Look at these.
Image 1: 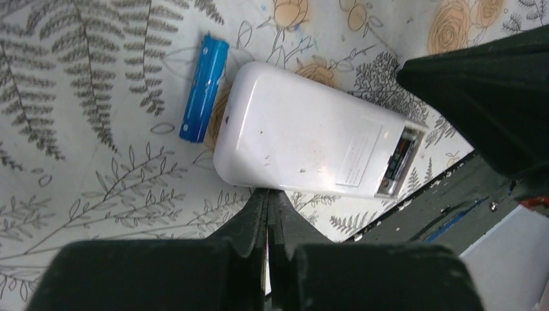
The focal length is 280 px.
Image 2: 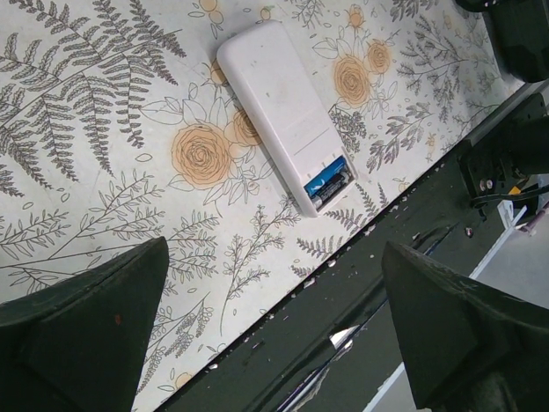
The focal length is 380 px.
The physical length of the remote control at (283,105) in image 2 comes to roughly 130mm.
